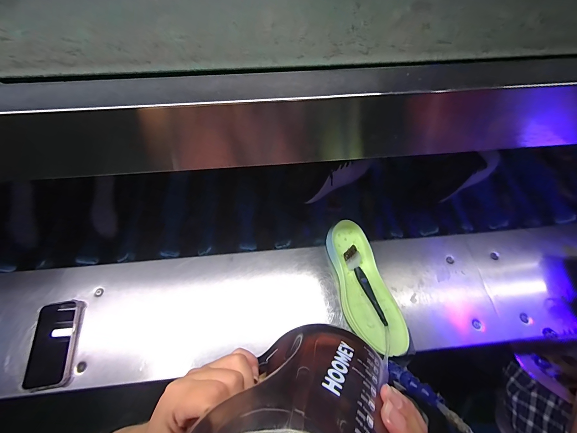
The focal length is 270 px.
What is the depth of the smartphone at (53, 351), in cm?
53.1
